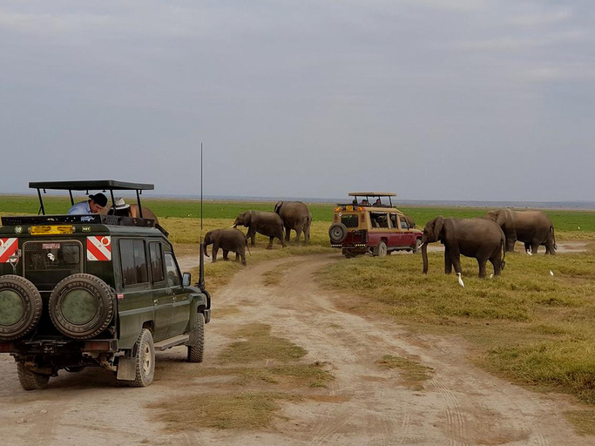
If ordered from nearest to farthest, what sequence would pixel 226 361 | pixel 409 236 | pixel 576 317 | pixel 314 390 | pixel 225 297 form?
pixel 314 390, pixel 226 361, pixel 576 317, pixel 225 297, pixel 409 236

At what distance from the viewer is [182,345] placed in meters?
13.5

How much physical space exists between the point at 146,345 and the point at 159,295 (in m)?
0.90

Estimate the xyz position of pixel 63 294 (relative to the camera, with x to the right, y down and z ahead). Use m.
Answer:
(-2.88, 0.88, 9.48)

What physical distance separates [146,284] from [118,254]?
0.97 m

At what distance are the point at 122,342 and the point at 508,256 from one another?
78.8 ft

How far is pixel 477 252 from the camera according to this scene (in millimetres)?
23578

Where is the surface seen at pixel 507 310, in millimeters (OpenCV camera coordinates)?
(4995, 2084, 18180)

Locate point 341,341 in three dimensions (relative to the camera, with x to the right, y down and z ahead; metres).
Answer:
(0.86, 2.32, 15.09)

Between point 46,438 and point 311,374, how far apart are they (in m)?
4.56

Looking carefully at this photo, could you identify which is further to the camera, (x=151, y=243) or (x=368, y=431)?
(x=151, y=243)

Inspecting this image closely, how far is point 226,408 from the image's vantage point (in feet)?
30.0

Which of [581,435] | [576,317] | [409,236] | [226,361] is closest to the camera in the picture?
[581,435]

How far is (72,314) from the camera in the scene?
949 centimetres

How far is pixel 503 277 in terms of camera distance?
2275cm

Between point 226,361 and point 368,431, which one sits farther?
point 226,361

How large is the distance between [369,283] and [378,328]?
19.8 ft

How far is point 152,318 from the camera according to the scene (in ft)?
35.9

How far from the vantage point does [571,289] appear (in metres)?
21.5

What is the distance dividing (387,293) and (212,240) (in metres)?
10.4

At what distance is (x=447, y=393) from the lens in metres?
10.7

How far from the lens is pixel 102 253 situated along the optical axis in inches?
389

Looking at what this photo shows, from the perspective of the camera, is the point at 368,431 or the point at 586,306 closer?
the point at 368,431
